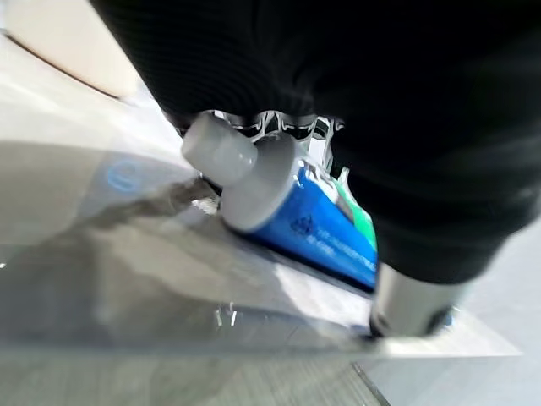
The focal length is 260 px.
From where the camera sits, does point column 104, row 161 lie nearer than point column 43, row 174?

No

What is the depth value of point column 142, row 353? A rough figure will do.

Roughly 72 millimetres

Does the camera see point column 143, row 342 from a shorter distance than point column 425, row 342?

Yes

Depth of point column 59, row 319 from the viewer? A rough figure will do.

Roughly 61 millimetres

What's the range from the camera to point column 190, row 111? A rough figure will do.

Roughly 96 millimetres

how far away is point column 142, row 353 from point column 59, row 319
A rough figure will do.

Roughly 22 millimetres

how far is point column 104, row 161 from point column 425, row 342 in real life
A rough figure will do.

Roughly 227 millimetres

